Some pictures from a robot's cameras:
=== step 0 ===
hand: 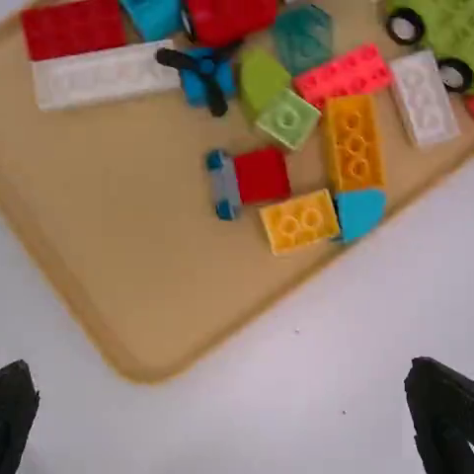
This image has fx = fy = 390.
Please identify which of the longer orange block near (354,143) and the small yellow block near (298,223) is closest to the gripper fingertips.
The small yellow block.

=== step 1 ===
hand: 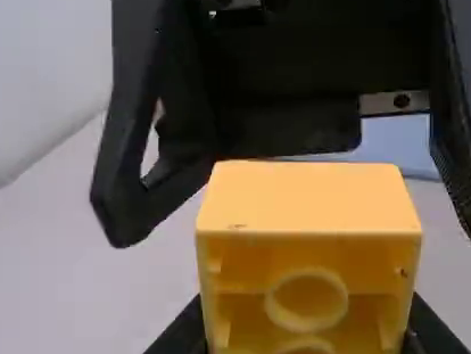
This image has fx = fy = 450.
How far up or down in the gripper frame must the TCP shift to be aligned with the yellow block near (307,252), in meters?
Up: 0.030 m.

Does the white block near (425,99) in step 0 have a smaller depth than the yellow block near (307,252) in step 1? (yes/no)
No.

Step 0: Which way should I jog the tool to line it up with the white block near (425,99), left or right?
Right.

